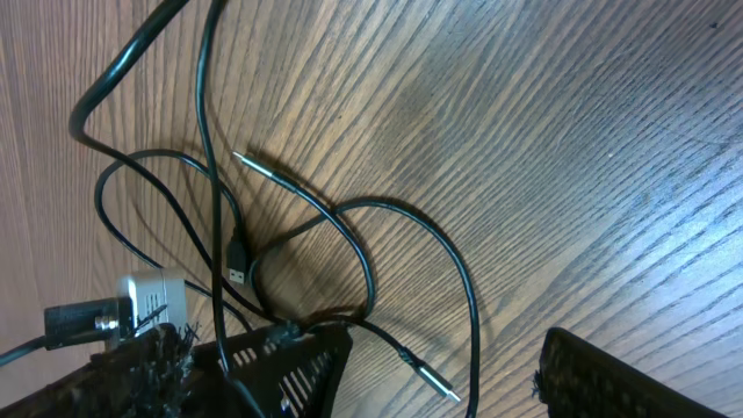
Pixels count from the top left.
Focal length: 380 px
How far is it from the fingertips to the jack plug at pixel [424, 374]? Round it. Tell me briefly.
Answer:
Approximately 8 inches.
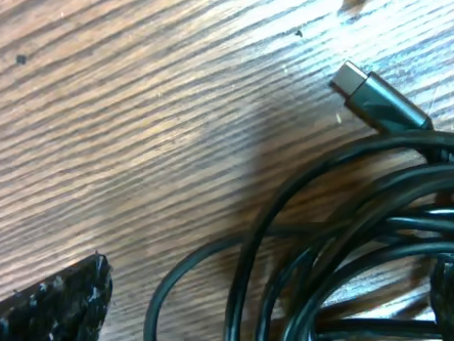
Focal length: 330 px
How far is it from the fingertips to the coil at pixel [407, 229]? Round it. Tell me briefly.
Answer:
Approximately 2 inches.
